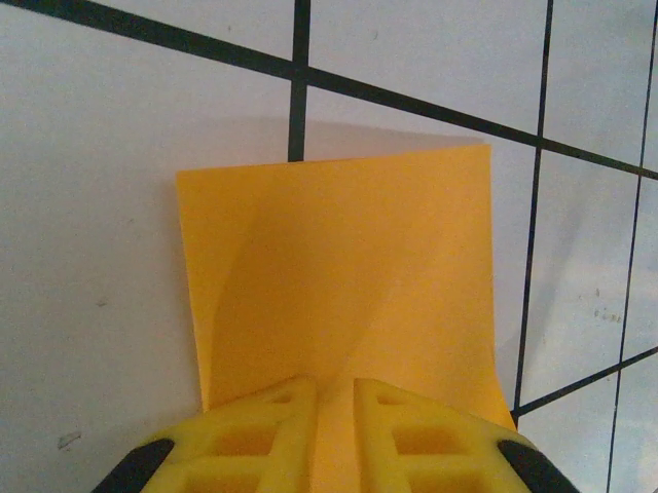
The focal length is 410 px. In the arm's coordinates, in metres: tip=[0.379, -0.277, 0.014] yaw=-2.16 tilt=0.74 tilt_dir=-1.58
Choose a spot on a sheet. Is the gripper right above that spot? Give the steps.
Sheet: pixel (339, 267)
Spot straight below the gripper: (325, 392)
Error right in the picture ≈ 0.004 m
Error up in the picture ≈ 0.030 m
Picture right, in the arm's axes = (cos(yaw), sin(yaw)) = (cos(-2.16), sin(-2.16)) = (-0.556, -0.831)
Picture up, in the arm's axes = (-sin(yaw), cos(yaw)) = (0.831, -0.556)
Move = error right × picture right + error up × picture up = 0.004 × (-0.556, -0.831) + 0.030 × (0.831, -0.556) = (0.023, -0.020) m
Target = tip + move = (0.379, -0.277) + (0.023, -0.020) = (0.402, -0.297) m
Length of the move = √(0.023² + (-0.020)²) = 0.030 m
Lined up (within 0.02 m)? 0.030 ≥ 0.02, so no
